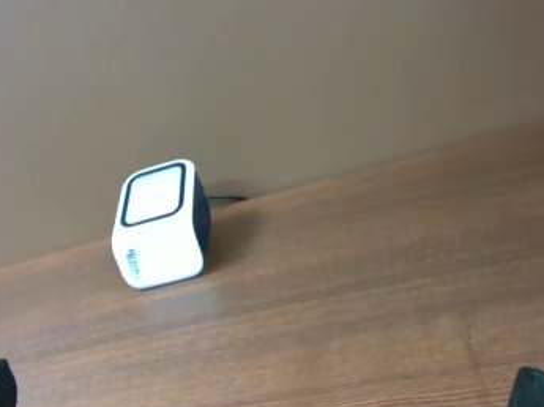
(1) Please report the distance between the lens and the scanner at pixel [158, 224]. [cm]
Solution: approx. 50.6 centimetres
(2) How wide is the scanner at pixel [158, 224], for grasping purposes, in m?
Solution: approx. 0.102 metres
